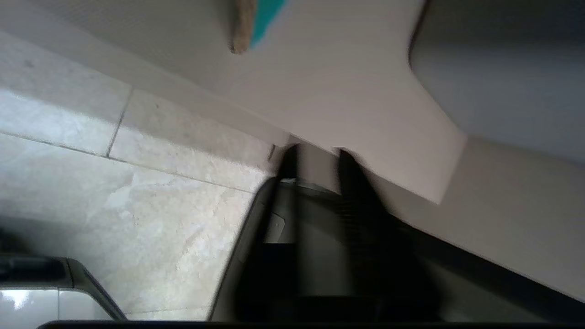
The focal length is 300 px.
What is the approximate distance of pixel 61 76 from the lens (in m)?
0.510

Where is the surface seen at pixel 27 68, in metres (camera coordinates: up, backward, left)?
(0.163, -0.479, 0.434)

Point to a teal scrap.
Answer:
(258, 21)

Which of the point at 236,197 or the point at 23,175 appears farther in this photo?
the point at 236,197

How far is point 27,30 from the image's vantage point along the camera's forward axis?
0.458 meters

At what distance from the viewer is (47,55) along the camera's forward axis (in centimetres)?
49.2

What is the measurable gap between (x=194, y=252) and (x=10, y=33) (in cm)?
53.7

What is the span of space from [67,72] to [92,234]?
11.99 inches

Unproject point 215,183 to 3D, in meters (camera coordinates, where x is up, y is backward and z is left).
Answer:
(-0.037, -0.725, 0.191)

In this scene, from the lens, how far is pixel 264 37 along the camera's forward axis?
225mm

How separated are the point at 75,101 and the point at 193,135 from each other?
223 millimetres

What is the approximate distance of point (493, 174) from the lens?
17.91 inches

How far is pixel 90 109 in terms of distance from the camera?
54.6cm

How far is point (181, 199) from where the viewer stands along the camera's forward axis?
0.679 meters

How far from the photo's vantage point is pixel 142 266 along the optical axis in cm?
65.3

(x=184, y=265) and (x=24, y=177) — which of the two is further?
(x=184, y=265)

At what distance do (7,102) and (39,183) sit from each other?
0.138 metres
